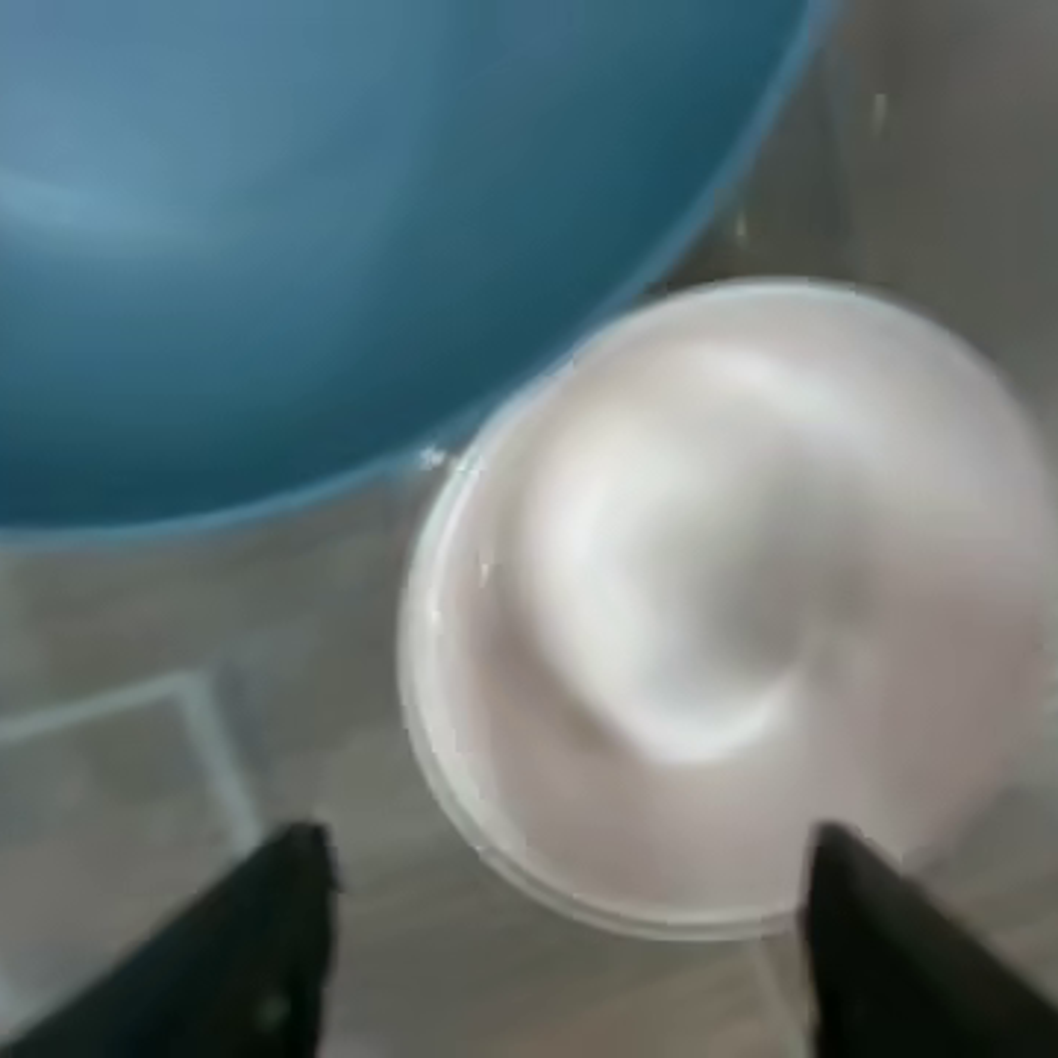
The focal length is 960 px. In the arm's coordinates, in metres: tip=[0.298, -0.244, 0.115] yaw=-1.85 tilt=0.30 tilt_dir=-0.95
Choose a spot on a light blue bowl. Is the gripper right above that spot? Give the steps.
Light blue bowl: pixel (98, 260)
Spot straight below the gripper: (470, 568)
Error right in the image ≈ -0.070 m
Error up in the image ≈ 0.063 m
Image right, in the arm's axes = (cos(yaw), sin(yaw)) = (cos(-1.85), sin(-1.85)) = (-0.276, -0.961)
Image up, in the arm's axes = (-sin(yaw), cos(yaw)) = (0.961, -0.276)
Move = error right · image right + error up · image up = -0.070 · (-0.276, -0.961) + 0.063 · (0.961, -0.276) = (0.080, 0.050) m
Goal = tip + move = (0.298, -0.244) + (0.080, 0.050) = (0.378, -0.194) m
Length of the move = √(0.080² + 0.050²) = 0.094 m
Lined up (within 0.02 m)? 0.094 ≥ 0.02, so no
